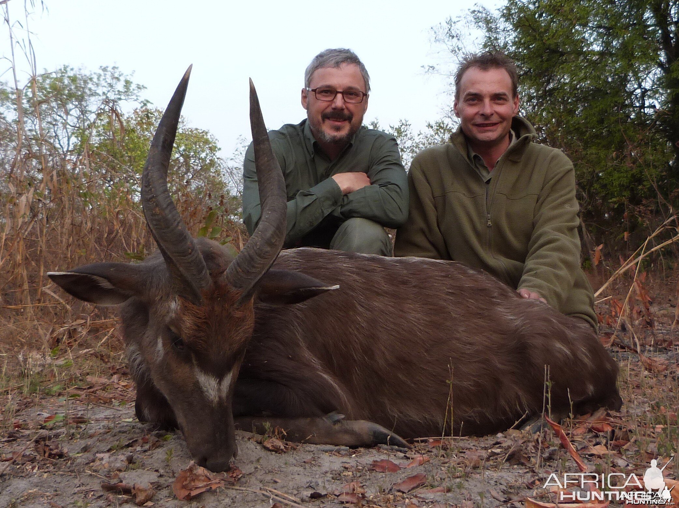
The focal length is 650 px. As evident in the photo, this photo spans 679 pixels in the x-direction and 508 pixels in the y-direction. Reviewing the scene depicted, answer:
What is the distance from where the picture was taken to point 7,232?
611cm

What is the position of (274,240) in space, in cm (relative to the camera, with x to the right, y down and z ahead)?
(-33, -7, 325)

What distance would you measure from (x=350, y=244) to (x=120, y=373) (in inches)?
88.5

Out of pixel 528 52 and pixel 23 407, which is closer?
pixel 23 407

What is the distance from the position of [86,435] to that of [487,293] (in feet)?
8.82

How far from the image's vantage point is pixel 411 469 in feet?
10.4

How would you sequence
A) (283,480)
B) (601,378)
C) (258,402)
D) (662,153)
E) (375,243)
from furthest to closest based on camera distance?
(662,153) → (375,243) → (601,378) → (258,402) → (283,480)

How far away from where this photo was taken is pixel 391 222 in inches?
218

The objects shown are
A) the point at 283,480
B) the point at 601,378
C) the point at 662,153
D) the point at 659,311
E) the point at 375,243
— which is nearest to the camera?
the point at 283,480

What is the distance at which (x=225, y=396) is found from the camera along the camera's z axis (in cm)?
314

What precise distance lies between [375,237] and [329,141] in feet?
3.47

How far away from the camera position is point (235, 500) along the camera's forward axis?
110 inches

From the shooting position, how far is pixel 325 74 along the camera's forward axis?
5.72 metres

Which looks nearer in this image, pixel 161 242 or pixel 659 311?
pixel 161 242

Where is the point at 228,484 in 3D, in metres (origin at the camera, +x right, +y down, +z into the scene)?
(-0.50, 1.03, 2.92)

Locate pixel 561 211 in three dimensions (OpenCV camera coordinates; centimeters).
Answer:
(185, -35, 541)

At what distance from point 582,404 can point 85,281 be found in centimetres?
319

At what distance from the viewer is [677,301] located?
5727 mm

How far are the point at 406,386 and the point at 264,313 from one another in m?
1.02

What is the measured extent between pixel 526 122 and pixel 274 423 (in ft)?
12.2

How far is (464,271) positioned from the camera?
4652mm

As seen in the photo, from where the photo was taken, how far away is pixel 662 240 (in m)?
15.6

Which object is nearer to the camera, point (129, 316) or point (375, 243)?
point (129, 316)
